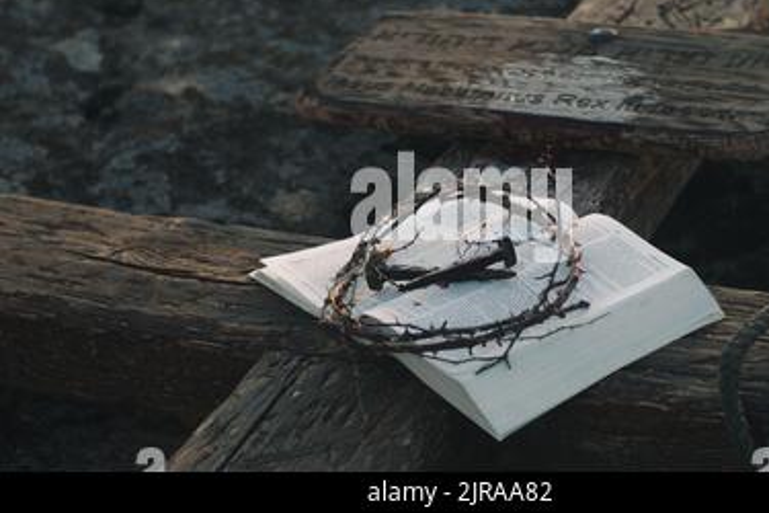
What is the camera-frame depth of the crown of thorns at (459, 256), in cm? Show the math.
Opposite edges: (321, 305), (589, 305)
True size parallel to the image plane ≈ 22.0 cm
Size in pixels = 589 - 321 = 268 px
Focal length ≈ 3290 px
Depth = focal length × true size / size in pixels = 3290 × 22.0 / 268 = 270.1 cm
